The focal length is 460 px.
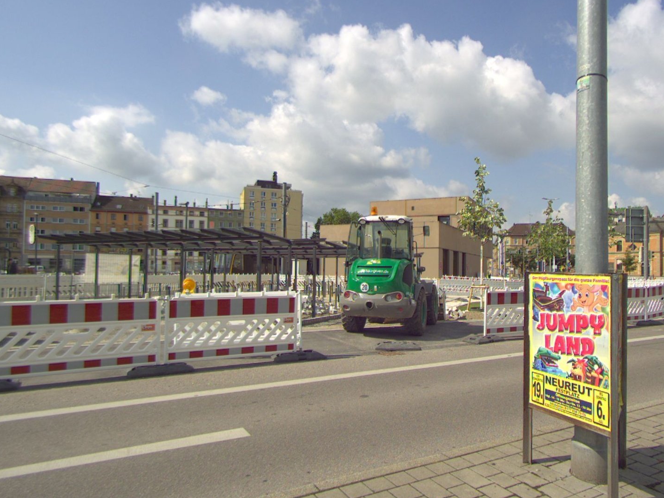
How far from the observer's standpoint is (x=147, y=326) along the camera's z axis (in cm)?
1278

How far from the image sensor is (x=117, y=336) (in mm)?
10983

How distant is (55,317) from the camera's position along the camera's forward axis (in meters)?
6.30

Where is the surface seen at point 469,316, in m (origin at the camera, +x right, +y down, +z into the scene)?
(4.09, 1.93, 13.33)

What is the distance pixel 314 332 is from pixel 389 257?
2347 millimetres

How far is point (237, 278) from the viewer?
27452 mm

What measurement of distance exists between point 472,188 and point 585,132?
53.0 ft

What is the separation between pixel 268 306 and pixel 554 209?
102 ft

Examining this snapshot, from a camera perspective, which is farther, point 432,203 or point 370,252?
point 432,203

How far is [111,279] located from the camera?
20.0m

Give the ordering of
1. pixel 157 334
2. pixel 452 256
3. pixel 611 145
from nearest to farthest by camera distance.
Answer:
pixel 611 145, pixel 157 334, pixel 452 256

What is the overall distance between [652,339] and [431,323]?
4.88 m

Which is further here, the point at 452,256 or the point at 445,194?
the point at 445,194

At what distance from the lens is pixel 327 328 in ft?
35.3

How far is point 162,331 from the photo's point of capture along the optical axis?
460 inches

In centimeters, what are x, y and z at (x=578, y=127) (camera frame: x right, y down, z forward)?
(159, -75, 287)

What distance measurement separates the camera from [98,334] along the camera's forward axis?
11256mm

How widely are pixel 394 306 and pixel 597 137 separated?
23.3 ft

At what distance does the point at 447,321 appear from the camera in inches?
481

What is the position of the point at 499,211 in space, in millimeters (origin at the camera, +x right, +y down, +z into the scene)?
(6816, -1468, 18206)

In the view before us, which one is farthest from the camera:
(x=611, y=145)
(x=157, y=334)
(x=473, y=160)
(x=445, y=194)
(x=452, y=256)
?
(x=445, y=194)

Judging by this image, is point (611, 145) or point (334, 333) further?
point (334, 333)

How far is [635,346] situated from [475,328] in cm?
350
